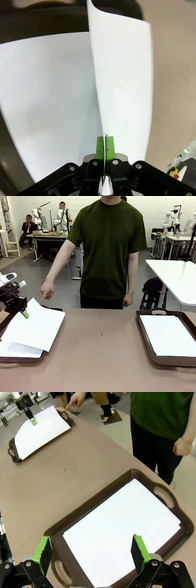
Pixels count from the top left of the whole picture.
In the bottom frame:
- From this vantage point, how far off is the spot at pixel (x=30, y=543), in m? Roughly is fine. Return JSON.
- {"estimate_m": 0.46}
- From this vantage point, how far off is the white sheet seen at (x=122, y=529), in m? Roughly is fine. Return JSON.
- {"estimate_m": 0.41}
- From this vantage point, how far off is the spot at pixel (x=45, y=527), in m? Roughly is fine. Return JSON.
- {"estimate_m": 0.48}
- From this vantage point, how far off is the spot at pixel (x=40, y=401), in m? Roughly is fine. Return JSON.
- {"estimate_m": 3.45}
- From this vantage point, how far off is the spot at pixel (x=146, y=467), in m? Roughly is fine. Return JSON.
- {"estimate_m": 0.50}
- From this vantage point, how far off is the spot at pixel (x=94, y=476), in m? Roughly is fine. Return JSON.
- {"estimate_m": 0.54}
